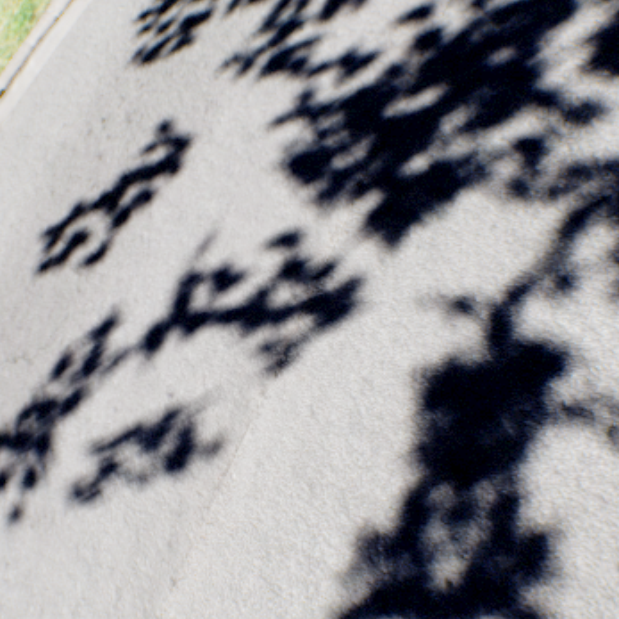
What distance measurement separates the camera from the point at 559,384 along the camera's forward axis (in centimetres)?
286

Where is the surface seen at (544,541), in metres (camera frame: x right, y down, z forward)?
(1.01, 1.03, 2.60)

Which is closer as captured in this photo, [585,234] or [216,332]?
[585,234]

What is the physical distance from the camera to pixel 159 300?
4015 mm

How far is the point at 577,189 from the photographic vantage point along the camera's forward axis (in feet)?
10.7

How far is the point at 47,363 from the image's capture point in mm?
4190

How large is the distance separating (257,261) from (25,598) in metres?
2.70

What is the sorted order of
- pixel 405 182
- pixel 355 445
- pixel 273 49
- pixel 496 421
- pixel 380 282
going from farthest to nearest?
pixel 273 49, pixel 405 182, pixel 380 282, pixel 355 445, pixel 496 421

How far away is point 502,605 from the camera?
2541mm

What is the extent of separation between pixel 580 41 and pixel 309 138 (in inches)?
64.5

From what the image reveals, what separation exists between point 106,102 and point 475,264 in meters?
3.81

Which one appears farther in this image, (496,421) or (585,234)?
(585,234)

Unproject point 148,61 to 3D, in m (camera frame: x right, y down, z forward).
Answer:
(-1.50, -2.24, 5.25)

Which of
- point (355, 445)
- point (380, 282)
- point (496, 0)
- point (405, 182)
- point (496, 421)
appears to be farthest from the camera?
point (496, 0)

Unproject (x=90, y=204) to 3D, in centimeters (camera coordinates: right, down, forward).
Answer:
(-190, -89, 476)

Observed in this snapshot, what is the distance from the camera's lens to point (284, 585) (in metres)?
2.88

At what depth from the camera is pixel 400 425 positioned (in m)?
3.03

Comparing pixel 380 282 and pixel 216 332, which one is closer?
pixel 380 282

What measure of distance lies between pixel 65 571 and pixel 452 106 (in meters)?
3.81

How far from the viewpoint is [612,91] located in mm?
3415

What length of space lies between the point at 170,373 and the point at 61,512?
3.93ft

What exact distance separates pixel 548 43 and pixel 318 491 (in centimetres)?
292

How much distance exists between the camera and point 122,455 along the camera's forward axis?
3.58 meters
